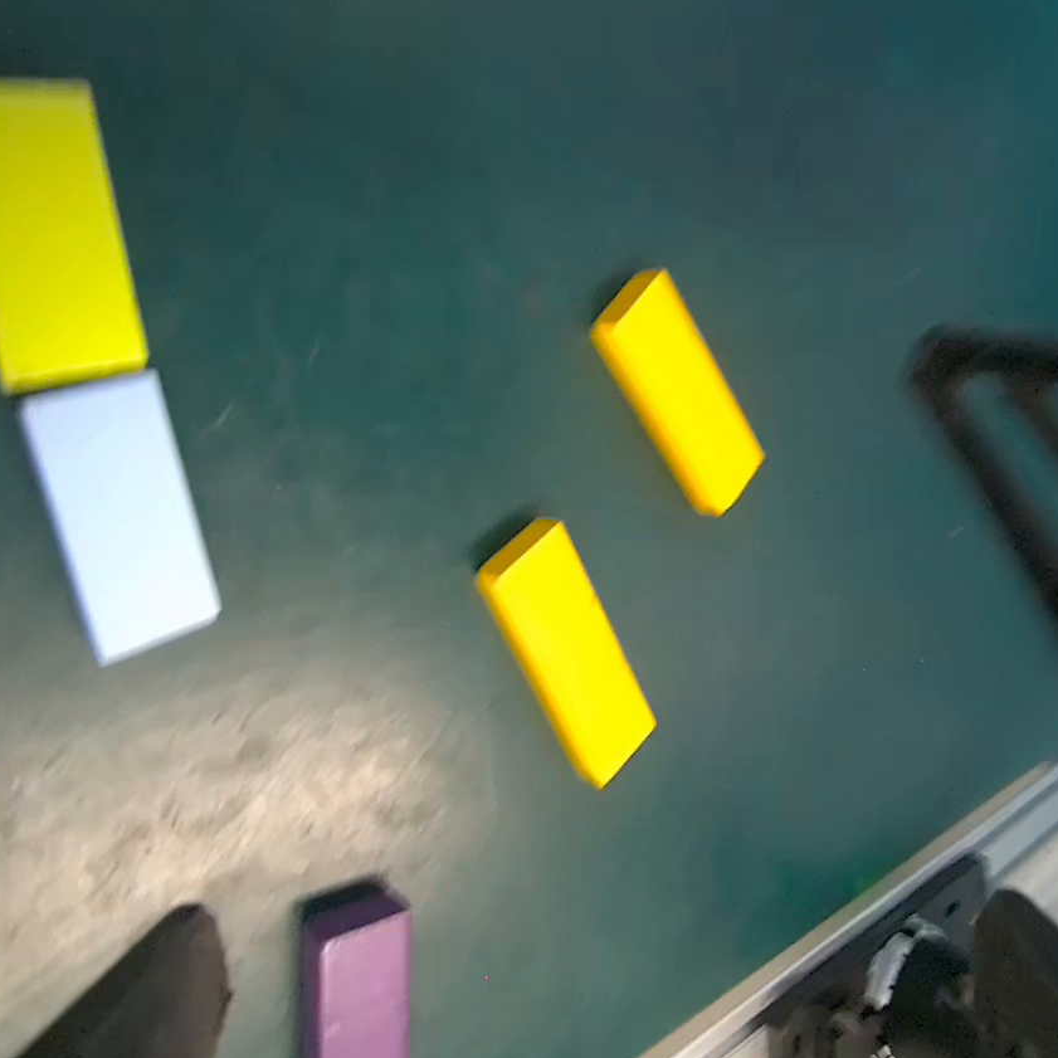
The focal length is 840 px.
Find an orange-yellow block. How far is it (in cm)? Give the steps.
Pixel: (531, 580)
Edge pixels: (528, 675), (612, 630)
Size in the image = √((612 - 528)² + (675 - 630)²) = 95 px
Real size ≈ 3.4 cm
Distance from the camera = focal length × real size / size in the image = 840 × 3.4 / 95 = 30.1 cm
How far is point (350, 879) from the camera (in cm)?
25.9
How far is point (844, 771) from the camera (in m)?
0.42
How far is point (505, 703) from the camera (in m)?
0.29
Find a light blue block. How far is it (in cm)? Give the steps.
Pixel: (96, 428)
Edge pixels: (85, 383), (158, 643)
Size in the image = √((158 - 85)² + (643 - 383)²) = 270 px
Real size ≈ 6.1 cm
Distance from the camera = focal length × real size / size in the image = 840 × 6.1 / 270 = 19.0 cm
